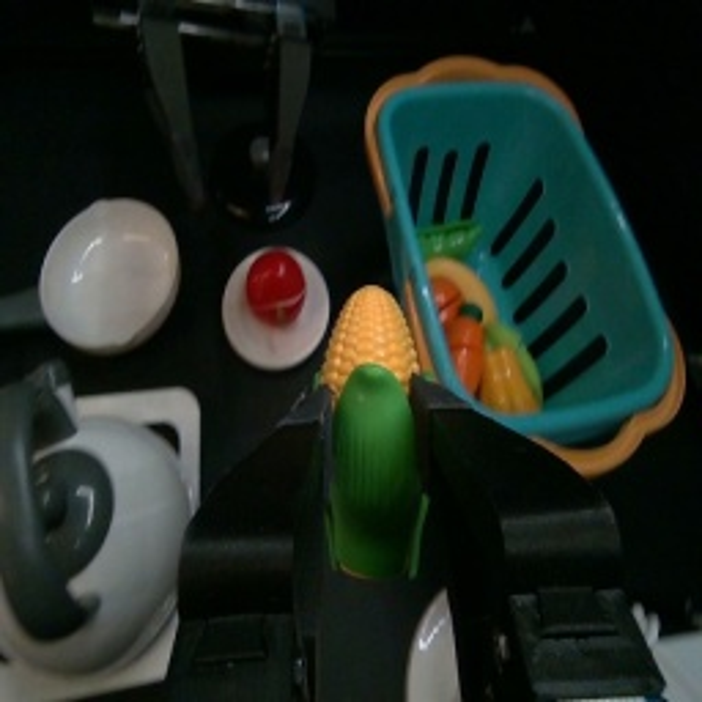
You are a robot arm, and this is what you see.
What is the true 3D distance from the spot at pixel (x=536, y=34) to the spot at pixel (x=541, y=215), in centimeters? That's roughly 32.5 centimeters.
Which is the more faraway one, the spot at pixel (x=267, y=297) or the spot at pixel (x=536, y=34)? the spot at pixel (x=536, y=34)
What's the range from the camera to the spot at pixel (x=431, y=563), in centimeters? Looks like 34.1 centimeters.
